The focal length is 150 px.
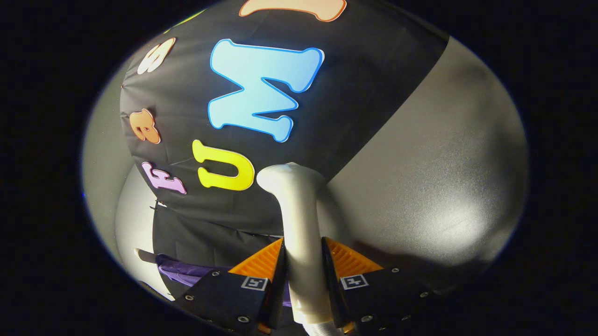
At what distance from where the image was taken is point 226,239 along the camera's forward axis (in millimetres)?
964

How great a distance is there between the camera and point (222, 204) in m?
0.826

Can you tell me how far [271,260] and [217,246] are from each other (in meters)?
1.185

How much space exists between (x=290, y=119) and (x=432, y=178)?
436mm

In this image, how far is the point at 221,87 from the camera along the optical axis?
335 millimetres

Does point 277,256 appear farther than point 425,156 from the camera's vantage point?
Yes

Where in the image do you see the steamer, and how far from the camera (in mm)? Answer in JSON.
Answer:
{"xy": [299, 224], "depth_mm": 120}

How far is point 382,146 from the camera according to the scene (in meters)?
0.117

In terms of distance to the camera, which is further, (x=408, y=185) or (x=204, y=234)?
(x=204, y=234)

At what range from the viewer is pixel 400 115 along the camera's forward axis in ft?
0.326

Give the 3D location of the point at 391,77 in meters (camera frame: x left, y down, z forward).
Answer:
(-0.254, -0.321, 0.297)

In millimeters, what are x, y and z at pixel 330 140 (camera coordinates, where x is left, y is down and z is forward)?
(-91, -132, 508)

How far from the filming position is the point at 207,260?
2.692 ft

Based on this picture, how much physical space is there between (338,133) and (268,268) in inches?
18.91

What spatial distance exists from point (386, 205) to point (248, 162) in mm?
568

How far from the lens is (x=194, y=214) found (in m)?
0.895

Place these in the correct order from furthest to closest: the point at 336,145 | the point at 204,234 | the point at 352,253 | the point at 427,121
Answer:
the point at 204,234
the point at 336,145
the point at 352,253
the point at 427,121

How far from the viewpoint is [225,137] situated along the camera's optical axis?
0.493 meters
